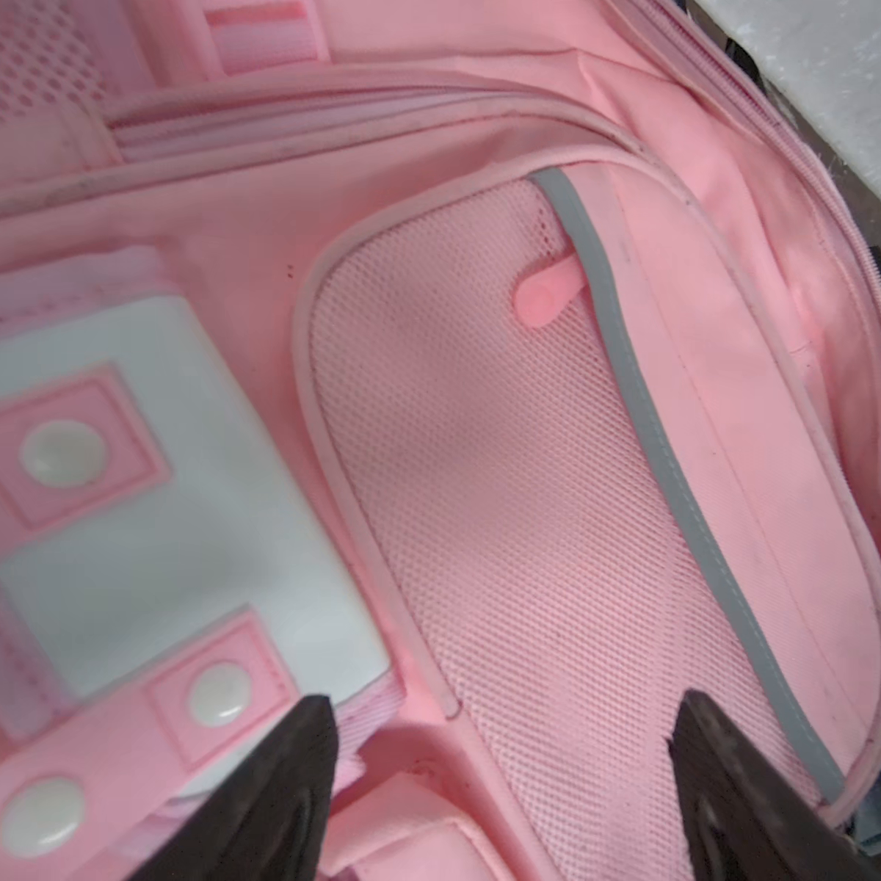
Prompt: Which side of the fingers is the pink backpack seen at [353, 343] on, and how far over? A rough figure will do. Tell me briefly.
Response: Roughly 4 centimetres left for the pink backpack seen at [353, 343].

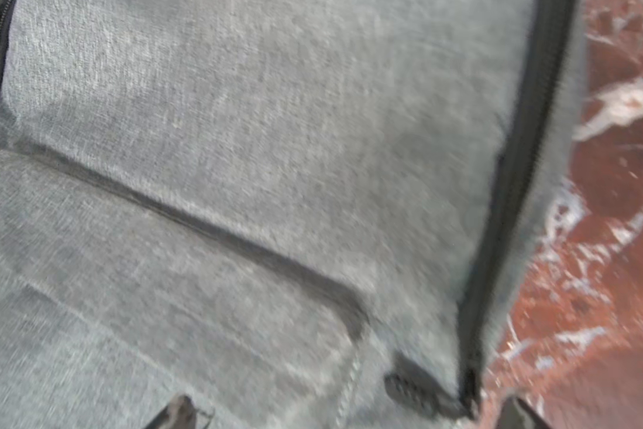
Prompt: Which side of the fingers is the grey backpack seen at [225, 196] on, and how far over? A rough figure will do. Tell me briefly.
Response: Roughly 5 centimetres left for the grey backpack seen at [225, 196].

